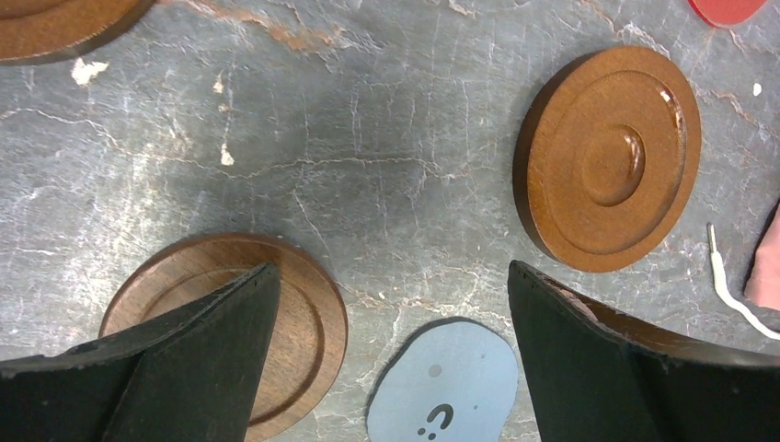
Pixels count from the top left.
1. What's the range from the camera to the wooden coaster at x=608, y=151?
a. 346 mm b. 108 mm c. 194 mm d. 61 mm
c.
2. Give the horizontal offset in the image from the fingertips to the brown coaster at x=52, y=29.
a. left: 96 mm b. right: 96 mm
a.
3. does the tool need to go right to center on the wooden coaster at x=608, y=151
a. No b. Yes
b.
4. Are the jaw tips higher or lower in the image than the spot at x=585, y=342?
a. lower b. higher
b.
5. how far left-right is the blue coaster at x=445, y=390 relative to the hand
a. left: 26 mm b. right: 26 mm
b.
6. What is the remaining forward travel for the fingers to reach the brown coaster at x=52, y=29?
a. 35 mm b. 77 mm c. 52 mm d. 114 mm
a.
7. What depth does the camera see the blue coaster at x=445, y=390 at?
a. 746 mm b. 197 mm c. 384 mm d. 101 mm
b.
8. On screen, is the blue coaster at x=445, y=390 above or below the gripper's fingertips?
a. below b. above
a.
